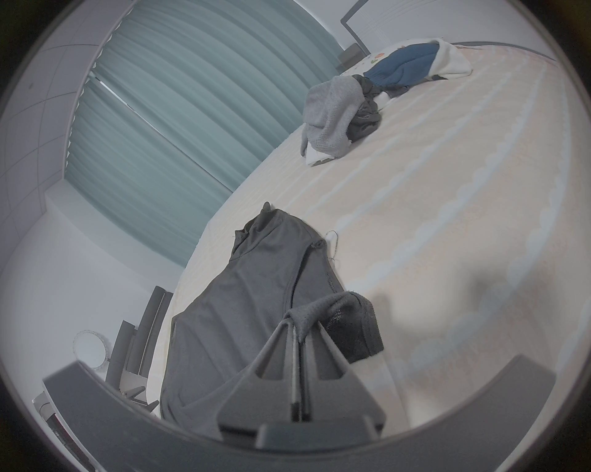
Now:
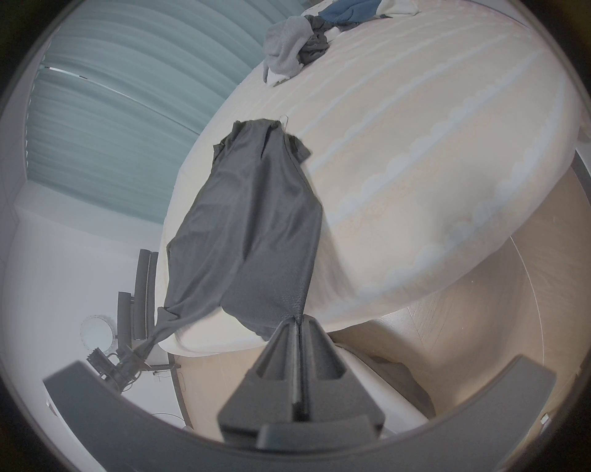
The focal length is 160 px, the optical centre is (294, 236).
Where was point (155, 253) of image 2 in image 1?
[169, 295]
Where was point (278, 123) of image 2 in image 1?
[320, 238]
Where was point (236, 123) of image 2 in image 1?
[266, 206]
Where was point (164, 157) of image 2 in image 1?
[196, 206]
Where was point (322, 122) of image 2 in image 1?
[401, 280]
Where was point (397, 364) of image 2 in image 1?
out of view
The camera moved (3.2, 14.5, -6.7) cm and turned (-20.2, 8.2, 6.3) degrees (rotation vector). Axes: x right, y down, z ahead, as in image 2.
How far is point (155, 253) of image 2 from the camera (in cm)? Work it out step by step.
Match in image 1: (169, 295)
Lens distortion: too large to triangulate
Depth by eye ≈ 184.5 cm
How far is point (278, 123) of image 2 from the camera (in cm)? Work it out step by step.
Match in image 1: (320, 238)
Lens distortion: too large to triangulate
Depth by eye ≈ 25.5 cm
